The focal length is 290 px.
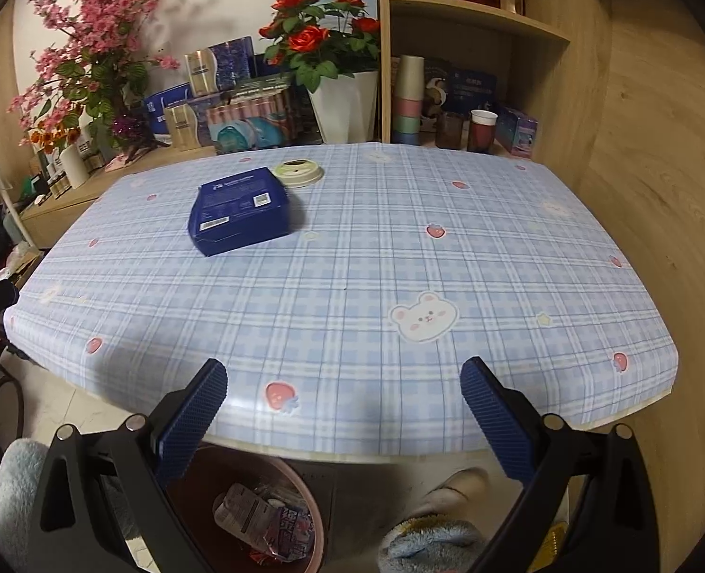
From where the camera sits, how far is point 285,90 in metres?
0.582

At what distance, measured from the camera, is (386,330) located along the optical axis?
269mm

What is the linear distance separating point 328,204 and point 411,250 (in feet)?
0.498

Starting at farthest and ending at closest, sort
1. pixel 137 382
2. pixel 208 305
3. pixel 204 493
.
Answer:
pixel 204 493, pixel 208 305, pixel 137 382

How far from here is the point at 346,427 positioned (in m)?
0.211

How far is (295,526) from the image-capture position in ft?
1.310

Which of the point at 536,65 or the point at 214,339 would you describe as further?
the point at 536,65

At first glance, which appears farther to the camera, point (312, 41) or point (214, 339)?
point (312, 41)

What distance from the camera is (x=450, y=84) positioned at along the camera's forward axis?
2.141 feet

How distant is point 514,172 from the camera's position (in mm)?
521

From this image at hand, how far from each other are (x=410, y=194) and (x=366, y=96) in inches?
12.19

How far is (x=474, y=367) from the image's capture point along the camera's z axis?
0.331 ft

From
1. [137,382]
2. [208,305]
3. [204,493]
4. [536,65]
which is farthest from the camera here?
[536,65]

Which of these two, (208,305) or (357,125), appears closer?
(208,305)

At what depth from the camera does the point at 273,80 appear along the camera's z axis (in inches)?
25.21

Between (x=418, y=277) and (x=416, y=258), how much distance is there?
1.31 inches

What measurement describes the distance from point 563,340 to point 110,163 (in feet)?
4.853

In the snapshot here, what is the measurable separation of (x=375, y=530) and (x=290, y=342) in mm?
554

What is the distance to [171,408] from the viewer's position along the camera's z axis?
0.236 ft

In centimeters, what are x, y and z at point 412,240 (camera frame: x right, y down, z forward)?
(7.6, -5.7, 35.8)

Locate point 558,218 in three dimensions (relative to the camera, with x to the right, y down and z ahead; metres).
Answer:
(0.357, -0.114, 0.402)

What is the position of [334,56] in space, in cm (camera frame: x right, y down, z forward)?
(-3.3, -47.0, 45.9)

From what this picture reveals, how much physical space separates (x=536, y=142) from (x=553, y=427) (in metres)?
0.814
